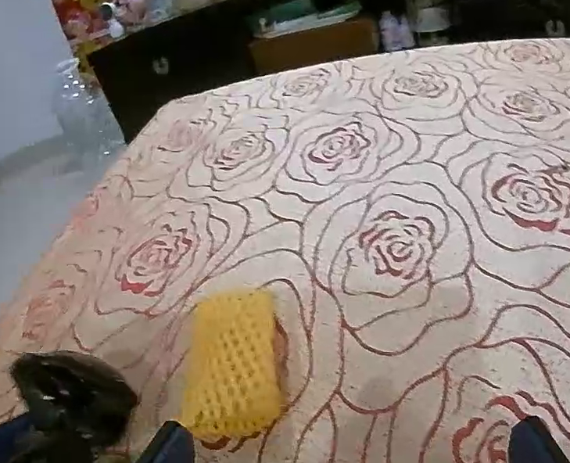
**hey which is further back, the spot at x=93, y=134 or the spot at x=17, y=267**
The spot at x=93, y=134.

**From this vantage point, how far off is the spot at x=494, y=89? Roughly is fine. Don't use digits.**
Forty-one centimetres.

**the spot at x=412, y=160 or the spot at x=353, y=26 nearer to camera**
The spot at x=412, y=160.

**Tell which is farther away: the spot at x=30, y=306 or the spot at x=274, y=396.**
The spot at x=30, y=306.

